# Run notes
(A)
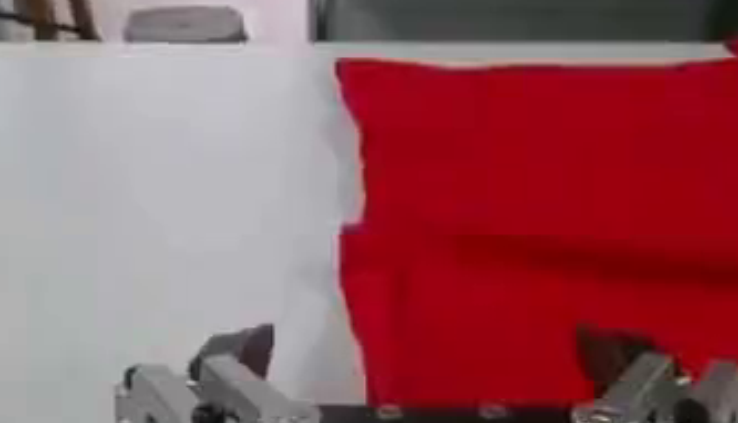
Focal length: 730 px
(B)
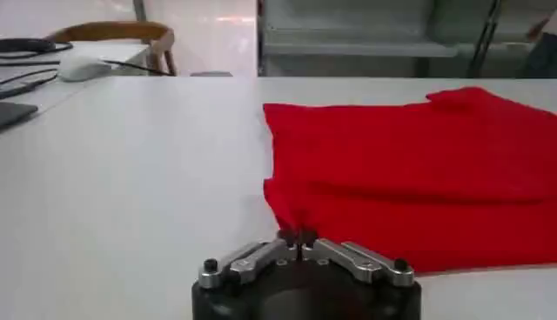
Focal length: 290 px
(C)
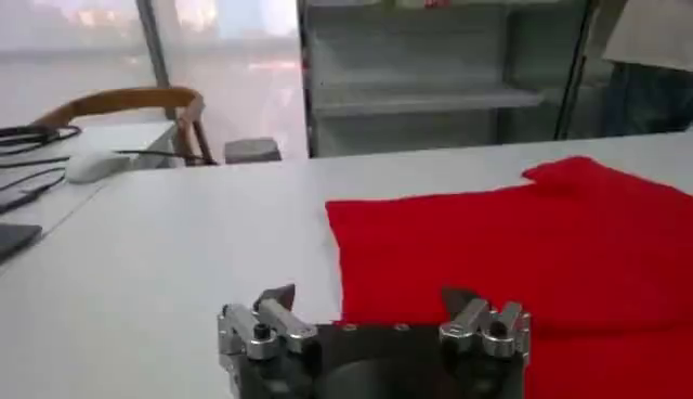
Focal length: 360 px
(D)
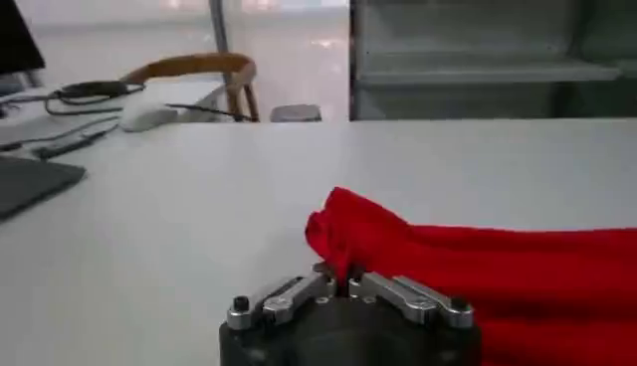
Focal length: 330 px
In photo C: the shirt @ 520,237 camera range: 404 mm
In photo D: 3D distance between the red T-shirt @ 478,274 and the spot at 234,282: 182 mm
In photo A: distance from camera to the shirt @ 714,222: 339 mm
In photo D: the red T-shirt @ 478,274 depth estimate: 230 mm
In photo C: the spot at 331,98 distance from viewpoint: 1395 mm
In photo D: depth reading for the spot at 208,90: 838 mm
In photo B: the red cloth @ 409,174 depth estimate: 316 mm
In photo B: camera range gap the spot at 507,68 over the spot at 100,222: 1040 mm
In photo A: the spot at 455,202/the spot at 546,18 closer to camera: The spot at 455,202
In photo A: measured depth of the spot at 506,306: 281 mm
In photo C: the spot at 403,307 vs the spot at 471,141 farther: The spot at 471,141
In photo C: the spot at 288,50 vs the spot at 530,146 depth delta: 1028 mm
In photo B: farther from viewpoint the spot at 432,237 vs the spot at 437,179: The spot at 437,179
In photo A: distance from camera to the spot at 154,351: 263 mm
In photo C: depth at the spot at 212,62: 1723 mm
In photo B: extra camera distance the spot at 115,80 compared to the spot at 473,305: 401 mm
